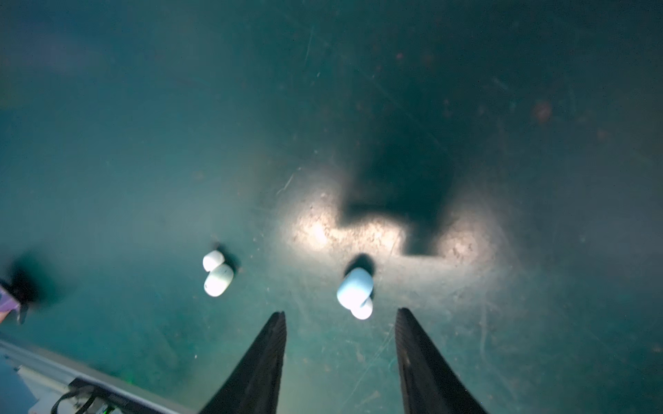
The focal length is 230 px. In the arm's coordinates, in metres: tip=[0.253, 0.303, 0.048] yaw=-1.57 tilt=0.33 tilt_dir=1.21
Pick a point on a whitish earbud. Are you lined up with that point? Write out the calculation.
Whitish earbud: pixel (217, 275)
Going straight down, the gripper lands at: (357, 284)
Error right in the picture ≈ -0.089 m
Error up in the picture ≈ -0.016 m (measured in the arm's xy plane; from this camera angle, the point appears above the landing spot)
Picture right, in the arm's axes = (cos(yaw), sin(yaw)) = (cos(-1.57), sin(-1.57)) = (0.001, -1.000)
Picture up, in the arm's axes = (-sin(yaw), cos(yaw)) = (1.000, 0.001)
Move = error right * picture right + error up * picture up = -0.089 * (0.001, -1.000) + (-0.016) * (1.000, 0.001) = (-0.016, 0.089) m
Goal = tip + move = (0.253, 0.303) + (-0.016, 0.089) = (0.237, 0.392) m
Length of the move = sqrt((-0.016)^2 + 0.089^2) = 0.090 m
Lined up (within 0.02 m)? 0.090 >= 0.02, so no
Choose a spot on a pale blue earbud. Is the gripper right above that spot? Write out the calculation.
Pale blue earbud: pixel (355, 294)
Going straight down, the gripper lands at: (357, 284)
Error right in the picture ≈ 0.000 m
Error up in the picture ≈ -0.004 m
Picture right, in the arm's axes = (cos(yaw), sin(yaw)) = (cos(-1.57), sin(-1.57)) = (0.001, -1.000)
Picture up, in the arm's axes = (-sin(yaw), cos(yaw)) = (1.000, 0.001)
Move = error right * picture right + error up * picture up = 0.000 * (0.001, -1.000) + (-0.004) * (1.000, 0.001) = (-0.004, 0.000) m
Goal = tip + move = (0.253, 0.303) + (-0.004, 0.000) = (0.249, 0.303) m
Length of the move = sqrt((-0.004)^2 + 0.000^2) = 0.004 m
Lined up (within 0.02 m)? 0.004 < 0.02, so yes
